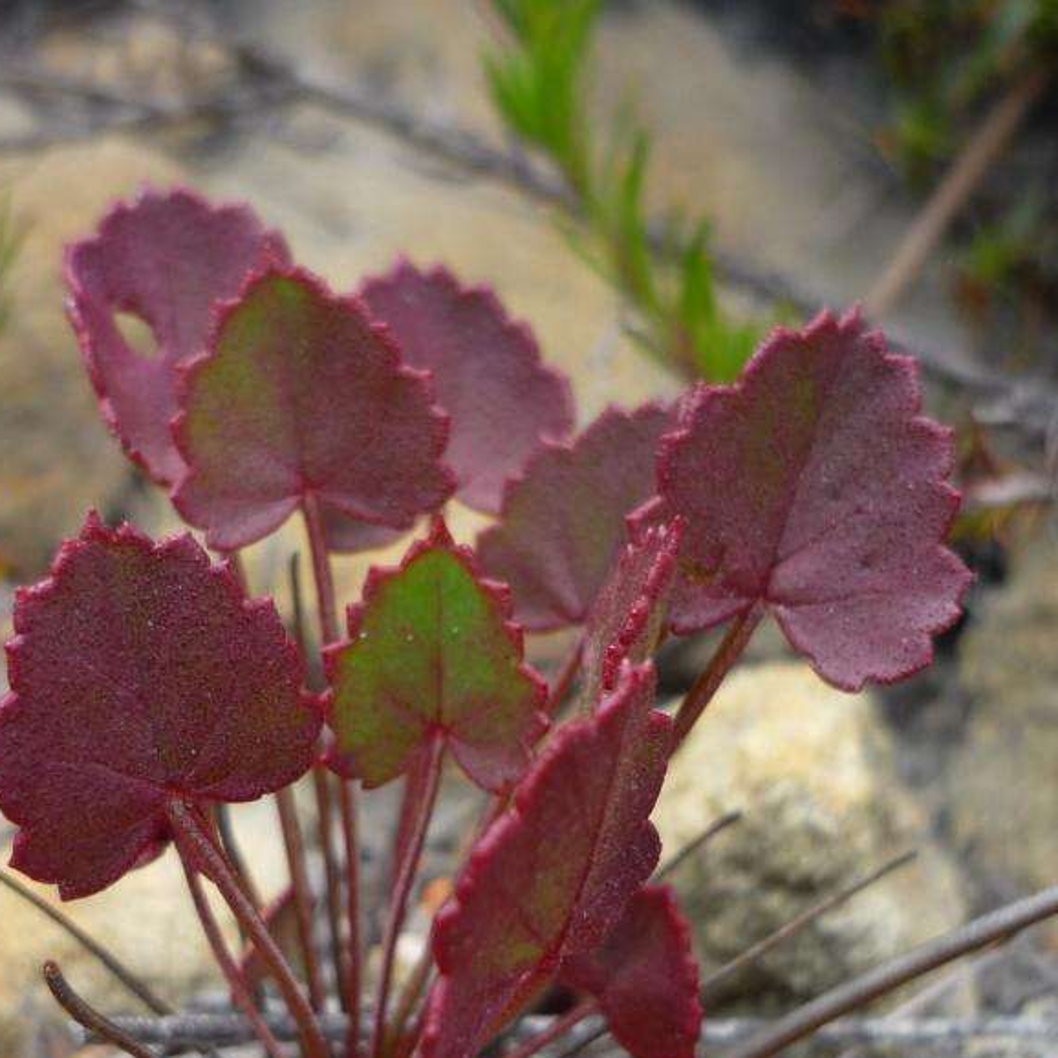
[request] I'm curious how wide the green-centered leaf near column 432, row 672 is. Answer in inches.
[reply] 0.9 inches
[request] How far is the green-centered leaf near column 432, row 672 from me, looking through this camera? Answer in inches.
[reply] 8.4 inches
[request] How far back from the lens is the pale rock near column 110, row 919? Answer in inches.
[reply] 11.3 inches
